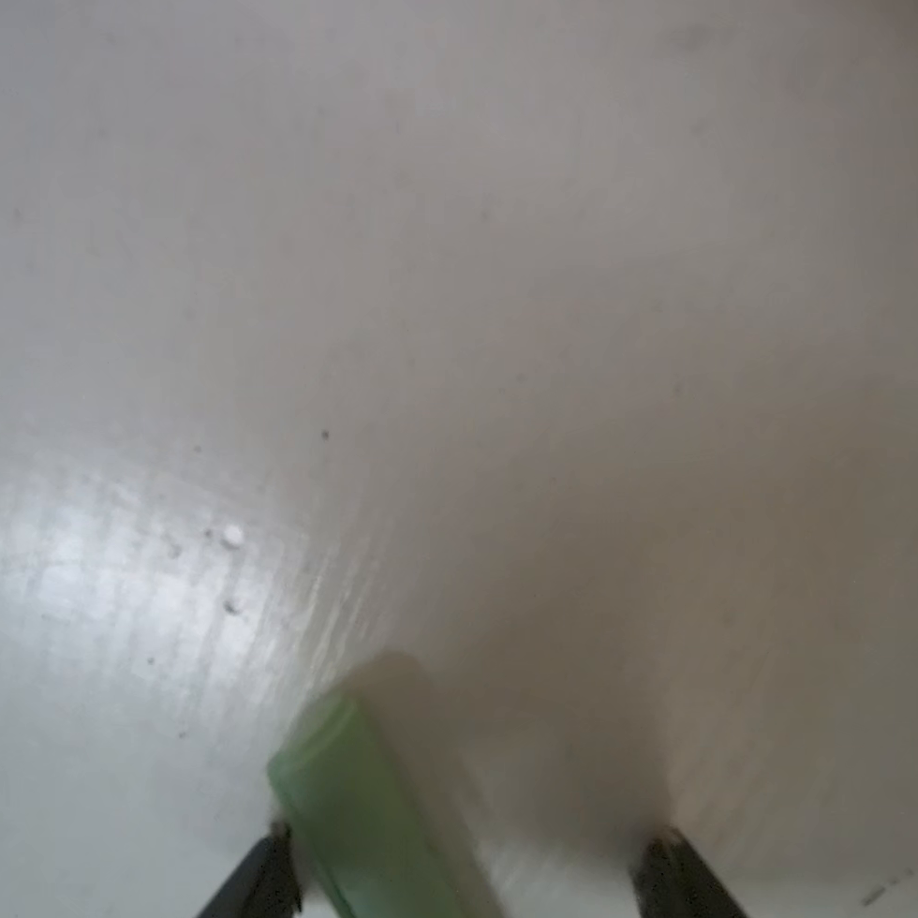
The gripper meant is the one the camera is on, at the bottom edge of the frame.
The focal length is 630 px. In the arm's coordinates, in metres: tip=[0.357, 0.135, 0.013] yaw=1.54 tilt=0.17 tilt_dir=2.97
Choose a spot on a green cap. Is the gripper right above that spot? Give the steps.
Green cap: pixel (391, 873)
Where the gripper would land: (460, 873)
Error right in the image ≈ -0.009 m
Error up in the image ≈ 0.006 m
Image right, in the arm's axes = (cos(yaw), sin(yaw)) = (cos(1.54), sin(1.54)) = (0.031, 1.000)
Image up, in the arm's axes = (-sin(yaw), cos(yaw)) = (-1.000, 0.031)
Move = error right × image right + error up × image up = -0.009 × (0.031, 1.000) + 0.006 × (-1.000, 0.031) = (-0.006, -0.009) m
Goal = tip + move = (0.357, 0.135) + (-0.006, -0.009) = (0.351, 0.126) m
Length of the move = √((-0.006)² + (-0.009)²) = 0.011 m
Lined up (within 0.02 m)? 0.011 < 0.02, so yes
